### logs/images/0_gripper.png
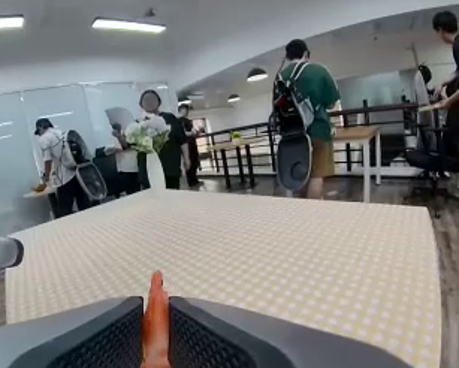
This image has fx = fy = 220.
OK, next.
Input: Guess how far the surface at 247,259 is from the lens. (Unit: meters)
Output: 0.448 meters
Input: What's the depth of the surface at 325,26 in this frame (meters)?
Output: 2.877 meters
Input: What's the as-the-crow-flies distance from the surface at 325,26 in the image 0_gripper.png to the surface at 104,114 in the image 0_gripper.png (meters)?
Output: 3.764 meters
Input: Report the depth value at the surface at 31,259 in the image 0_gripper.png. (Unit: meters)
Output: 0.459 meters
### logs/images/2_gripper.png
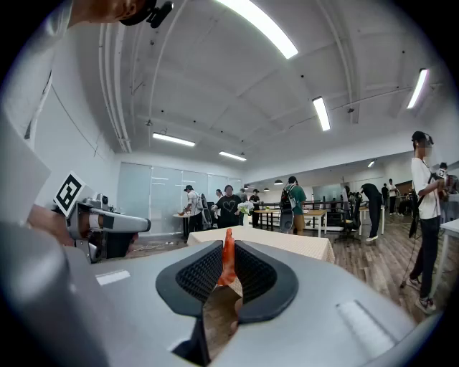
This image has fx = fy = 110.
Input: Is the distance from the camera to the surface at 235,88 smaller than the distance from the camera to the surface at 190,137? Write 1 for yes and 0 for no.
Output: 1
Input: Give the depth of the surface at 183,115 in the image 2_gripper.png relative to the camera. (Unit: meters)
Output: 2.855 meters
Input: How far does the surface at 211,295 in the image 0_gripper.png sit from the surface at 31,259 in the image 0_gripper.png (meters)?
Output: 0.532 meters
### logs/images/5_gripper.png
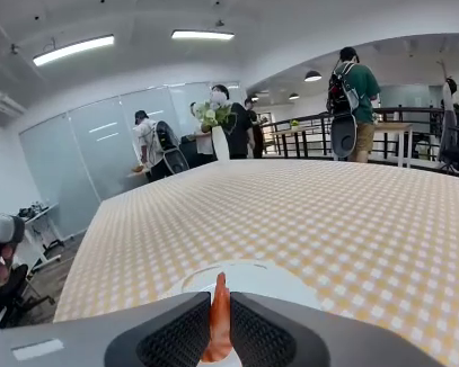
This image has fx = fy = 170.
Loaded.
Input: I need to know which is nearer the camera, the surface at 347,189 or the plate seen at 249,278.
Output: the plate seen at 249,278
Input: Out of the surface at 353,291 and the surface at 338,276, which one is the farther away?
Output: the surface at 338,276
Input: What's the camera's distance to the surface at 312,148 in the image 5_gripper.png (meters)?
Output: 4.291 meters
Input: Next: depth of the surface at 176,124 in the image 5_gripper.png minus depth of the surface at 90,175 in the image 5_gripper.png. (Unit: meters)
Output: 0.873 meters
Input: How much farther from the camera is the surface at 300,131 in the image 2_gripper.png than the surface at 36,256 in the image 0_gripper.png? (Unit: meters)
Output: 2.793 meters
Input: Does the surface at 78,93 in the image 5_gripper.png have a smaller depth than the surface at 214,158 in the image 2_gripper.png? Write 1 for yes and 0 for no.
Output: 1
